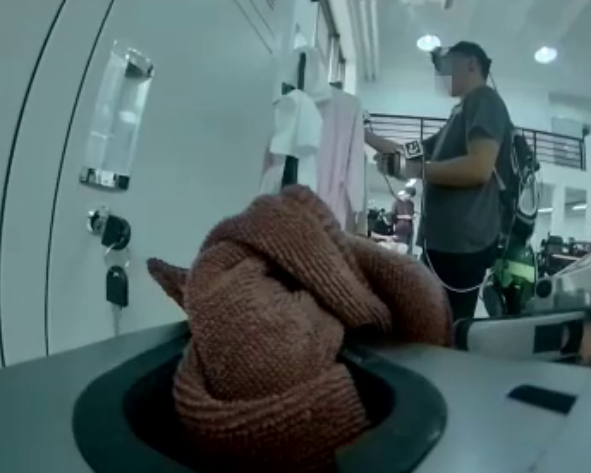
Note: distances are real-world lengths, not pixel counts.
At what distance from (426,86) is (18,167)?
24.247 feet

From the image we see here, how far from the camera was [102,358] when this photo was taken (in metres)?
0.065

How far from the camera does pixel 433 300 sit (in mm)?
95

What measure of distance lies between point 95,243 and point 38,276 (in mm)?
46

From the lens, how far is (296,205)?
9.0 centimetres

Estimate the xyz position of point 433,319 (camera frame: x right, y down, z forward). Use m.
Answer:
(0.051, 0.031, 0.093)

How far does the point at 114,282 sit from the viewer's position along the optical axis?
0.510 ft

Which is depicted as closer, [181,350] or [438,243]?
[181,350]

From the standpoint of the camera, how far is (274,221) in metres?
0.086

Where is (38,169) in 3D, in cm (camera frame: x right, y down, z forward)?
(-14.7, -3.4, 10.2)

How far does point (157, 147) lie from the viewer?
18.7 cm

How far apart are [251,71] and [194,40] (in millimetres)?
119

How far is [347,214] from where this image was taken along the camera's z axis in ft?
3.290

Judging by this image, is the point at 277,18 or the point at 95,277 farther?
the point at 277,18

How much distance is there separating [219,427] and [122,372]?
1.22 inches

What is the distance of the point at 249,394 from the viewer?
6.7cm

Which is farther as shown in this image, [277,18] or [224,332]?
[277,18]

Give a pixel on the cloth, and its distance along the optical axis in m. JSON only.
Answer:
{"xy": [287, 334], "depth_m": 0.074}
